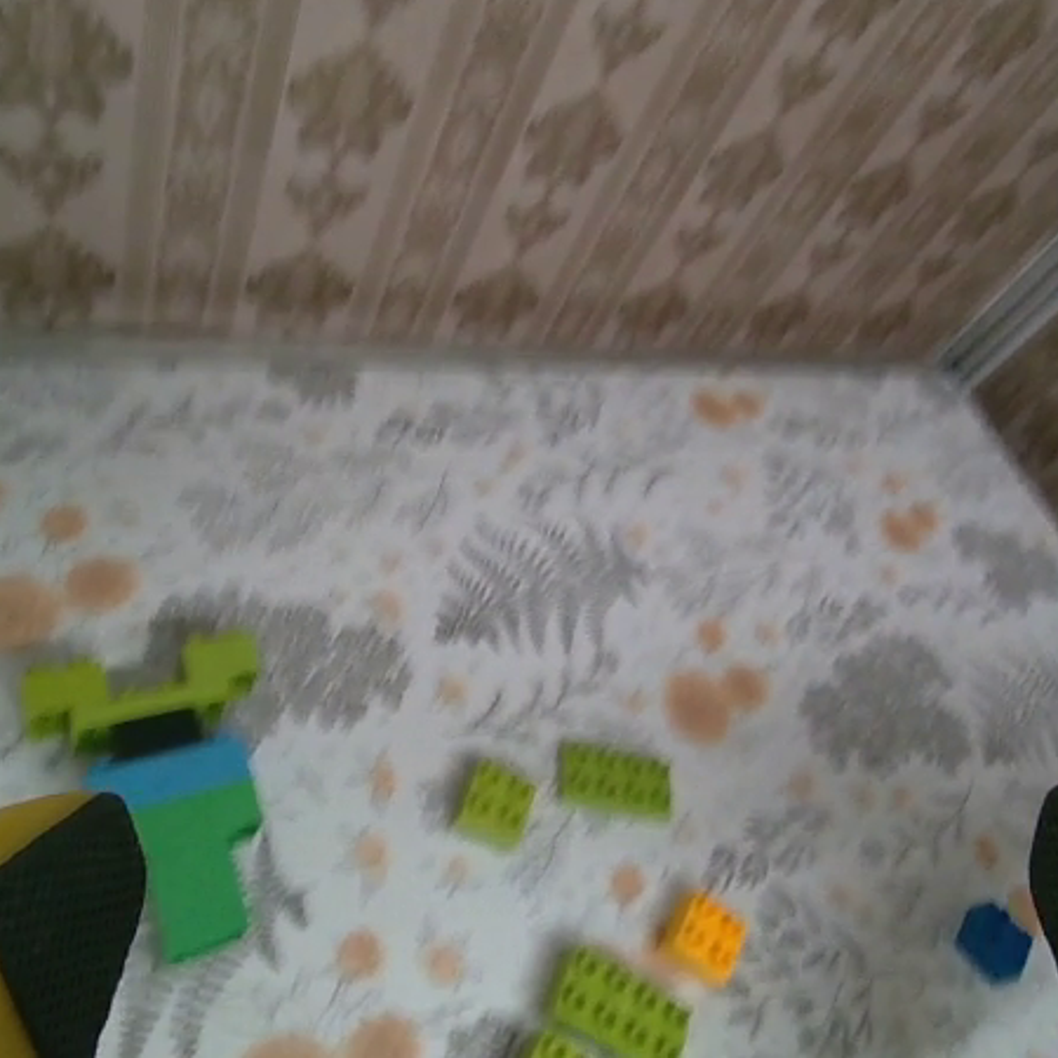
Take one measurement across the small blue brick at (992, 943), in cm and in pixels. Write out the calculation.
True size ~ 3.4 cm
Edge pixels: (970, 963), (1015, 925)
Size in the image = sqrt((1015 - 970)**2 + (963 - 925)**2) = 59 px
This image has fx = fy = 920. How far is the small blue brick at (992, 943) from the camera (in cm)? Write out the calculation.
Distance = focal length * true size / size in the image = 920 * 3.4 / 59 = 53.0 cm
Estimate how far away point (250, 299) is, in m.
0.574
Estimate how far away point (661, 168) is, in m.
0.610
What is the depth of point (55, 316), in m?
0.531
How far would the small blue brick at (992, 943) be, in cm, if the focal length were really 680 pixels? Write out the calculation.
Distance = focal length * true size / size in the image = 680 * 3.4 / 59 = 39.2 cm
